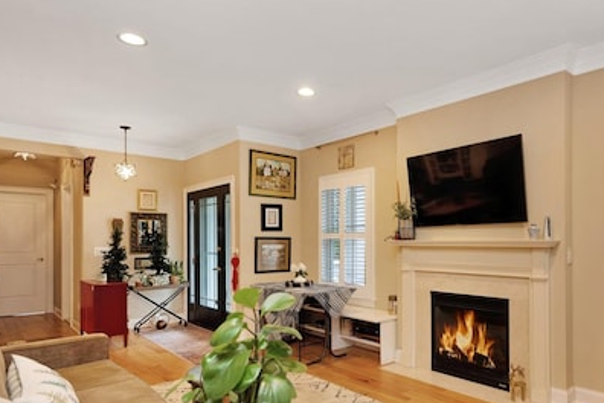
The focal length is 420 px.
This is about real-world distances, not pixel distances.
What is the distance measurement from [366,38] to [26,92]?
333cm

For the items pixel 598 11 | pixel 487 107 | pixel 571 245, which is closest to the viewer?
pixel 598 11

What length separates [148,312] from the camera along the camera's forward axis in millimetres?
6482

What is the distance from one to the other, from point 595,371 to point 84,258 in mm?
6036

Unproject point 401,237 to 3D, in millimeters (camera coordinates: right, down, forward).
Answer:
(1005, 359, 4054)

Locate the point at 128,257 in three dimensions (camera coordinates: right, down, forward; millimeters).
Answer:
(-2358, 810, 6383)

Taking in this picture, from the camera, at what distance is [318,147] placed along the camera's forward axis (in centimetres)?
560

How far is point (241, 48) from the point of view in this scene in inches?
128

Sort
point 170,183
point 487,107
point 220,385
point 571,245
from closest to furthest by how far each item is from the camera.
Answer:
point 220,385
point 571,245
point 487,107
point 170,183

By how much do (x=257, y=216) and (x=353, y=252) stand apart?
1326mm

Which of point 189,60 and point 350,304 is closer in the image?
point 189,60

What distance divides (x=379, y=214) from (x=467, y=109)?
5.04 ft

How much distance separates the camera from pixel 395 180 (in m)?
4.49

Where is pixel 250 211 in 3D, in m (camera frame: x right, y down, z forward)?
(-0.58, 0.14, 5.41)

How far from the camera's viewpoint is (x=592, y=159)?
2.87 meters

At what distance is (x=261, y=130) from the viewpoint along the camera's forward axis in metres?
5.55

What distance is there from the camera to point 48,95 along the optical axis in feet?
14.9

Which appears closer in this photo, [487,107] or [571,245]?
[571,245]

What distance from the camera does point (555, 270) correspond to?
2890 mm

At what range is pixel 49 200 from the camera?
8.39 metres

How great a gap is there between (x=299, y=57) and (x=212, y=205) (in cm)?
322

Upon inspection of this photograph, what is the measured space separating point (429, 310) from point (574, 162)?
1.80 m

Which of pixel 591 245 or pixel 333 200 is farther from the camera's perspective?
pixel 333 200
